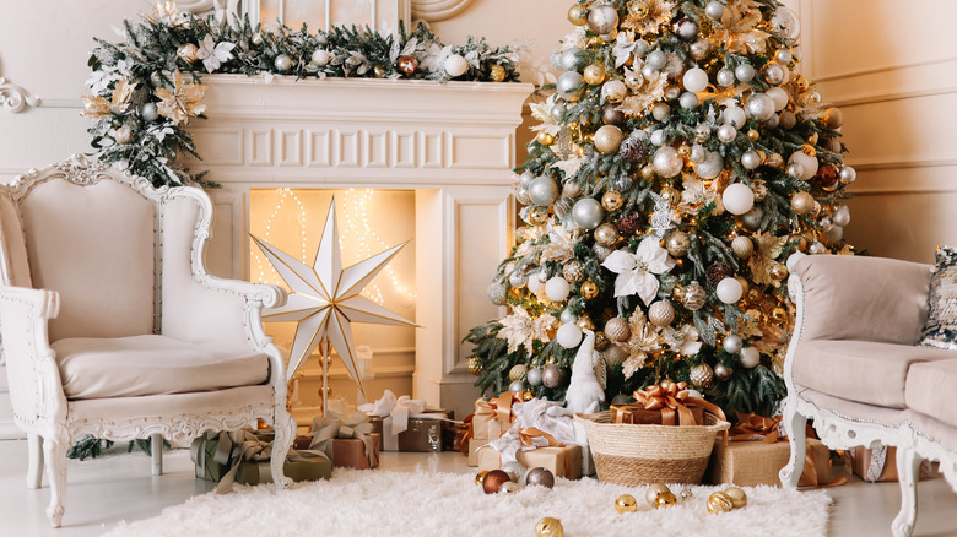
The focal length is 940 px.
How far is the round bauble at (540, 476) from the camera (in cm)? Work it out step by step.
Endpoints: (525, 477), (554, 477)
Actual span ≈ 9.2 cm
Apparent span = 554 - 525 = 29 px
Distance = focal length × actual span / apparent span = 940 × 9.2 / 29 = 298.2 cm
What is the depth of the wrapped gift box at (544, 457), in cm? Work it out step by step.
Endpoints: (477, 462), (582, 462)
Actual span ≈ 35.8 cm
Apparent span = 582 - 477 = 105 px
Distance = focal length × actual span / apparent span = 940 × 35.8 / 105 = 320.5 cm
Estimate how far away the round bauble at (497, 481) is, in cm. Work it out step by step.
Endpoints: (482, 480), (510, 480)
Actual span ≈ 8.8 cm
Apparent span = 510 - 482 = 28 px
Distance = focal length × actual span / apparent span = 940 × 8.8 / 28 = 295.4 cm
